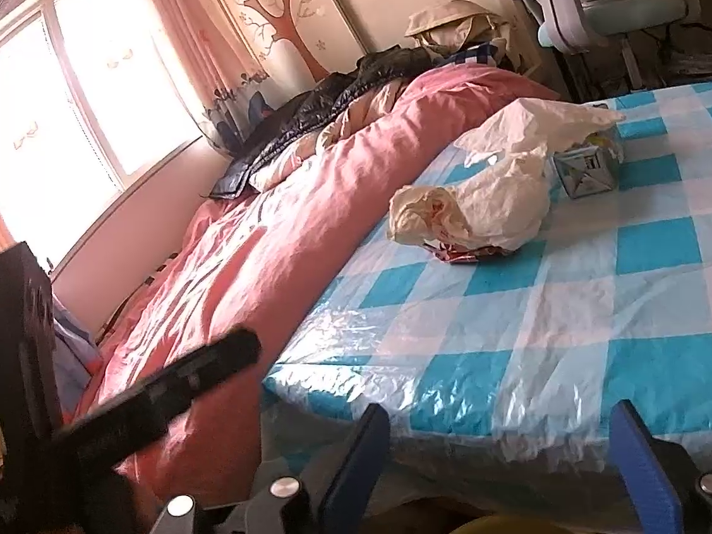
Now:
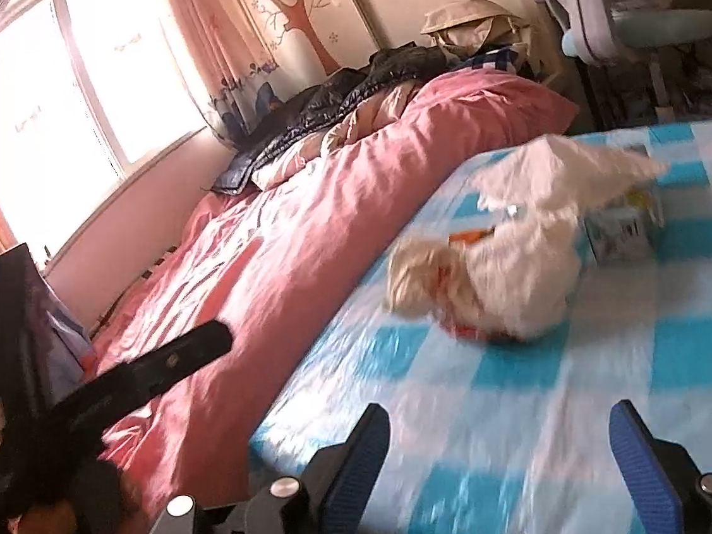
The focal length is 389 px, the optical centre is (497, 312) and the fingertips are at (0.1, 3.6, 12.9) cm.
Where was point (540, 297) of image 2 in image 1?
[518, 213]
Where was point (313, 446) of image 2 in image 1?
[324, 368]
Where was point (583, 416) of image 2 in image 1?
[560, 301]
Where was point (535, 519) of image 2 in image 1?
[522, 379]
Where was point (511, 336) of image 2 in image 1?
[495, 248]
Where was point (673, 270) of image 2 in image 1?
[632, 193]
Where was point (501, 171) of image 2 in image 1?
[482, 130]
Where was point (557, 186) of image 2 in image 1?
[529, 134]
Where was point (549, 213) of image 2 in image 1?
[522, 152]
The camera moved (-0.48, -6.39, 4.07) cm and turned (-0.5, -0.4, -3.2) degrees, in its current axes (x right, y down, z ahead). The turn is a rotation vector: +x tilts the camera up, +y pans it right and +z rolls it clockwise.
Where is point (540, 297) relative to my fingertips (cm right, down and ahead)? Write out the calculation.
In image 1: (518, 213)
Lens distortion: small
With the camera's turn undone = (518, 213) rotated by (0.5, 0.4, 3.2) degrees = (526, 211)
Disparity in y = 211 − 297 = -86 px
Pixels from centre = 211 − 312 = -101 px
Depth = (focal length × move down − pixels from centre × move ahead) ÷ disparity = (389 × (-6.39) − (-101) × 4.07) ÷ (-86) = (-2485.71 − (-411.07)) ÷ (-86) = -2074.64 ÷ (-86) = 24.1 cm
Right of the camera = (x − centre x) × depth ÷ focal length = (540 − 497) × 24.1 ÷ 389 = 2.7 cm
Down from the camera = (y − centre y) × depth ÷ focal length = (297 − 312) × 24.1 ÷ 389 = -0.9 cm
Offset = (right, down, depth) − fingertips = (2.7, -0.9, 24.1) − (0.1, 3.6, 12.9) = (2.6, -4.5, 11.2) cm
If I closed now, would that point be between the fingertips? no
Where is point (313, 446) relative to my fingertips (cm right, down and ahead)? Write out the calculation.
In image 1: (324, 368)
Lens distortion: too large to triangulate
Depth ≈ 25.4 cm
Right of the camera ≈ -13.7 cm
Down from the camera ≈ 9.9 cm
Offset = (right, down, depth) − fingertips = (-13.7, 9.9, 25.4) − (0.1, 3.6, 12.9) = (-13.8, 6.3, 12.5) cm
If I closed now, would that point be between the fingertips? no
